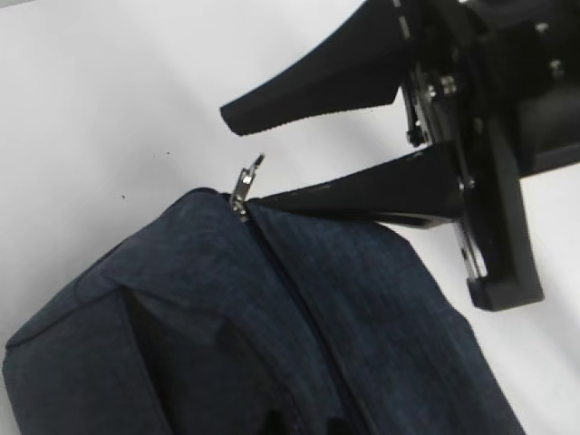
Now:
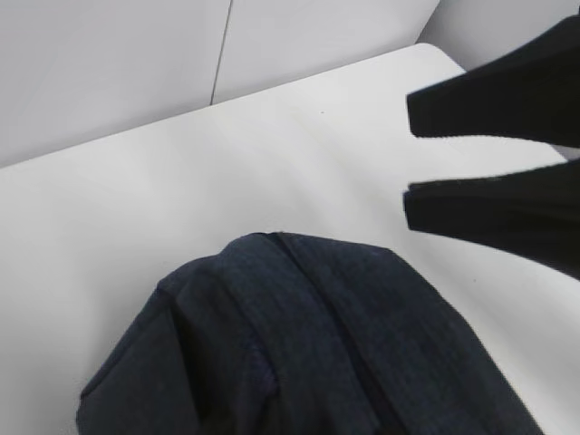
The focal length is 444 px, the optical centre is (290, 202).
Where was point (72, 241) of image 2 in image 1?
out of view
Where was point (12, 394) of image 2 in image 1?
out of view
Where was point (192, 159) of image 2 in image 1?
[117, 43]
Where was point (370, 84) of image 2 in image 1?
out of view
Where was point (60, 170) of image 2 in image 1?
out of view
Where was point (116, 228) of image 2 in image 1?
[35, 116]
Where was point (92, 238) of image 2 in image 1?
[9, 125]
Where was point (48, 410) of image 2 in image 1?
out of view
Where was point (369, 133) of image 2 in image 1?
[312, 24]
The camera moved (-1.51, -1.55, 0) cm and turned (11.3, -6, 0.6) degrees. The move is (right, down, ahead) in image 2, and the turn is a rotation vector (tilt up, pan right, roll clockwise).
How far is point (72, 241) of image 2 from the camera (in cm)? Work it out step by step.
Match in image 1: out of view, so can't triangulate
Depth: about 36.0 cm
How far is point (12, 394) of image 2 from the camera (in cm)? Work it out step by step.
Match in image 1: out of view, so can't triangulate
Depth: about 30.4 cm
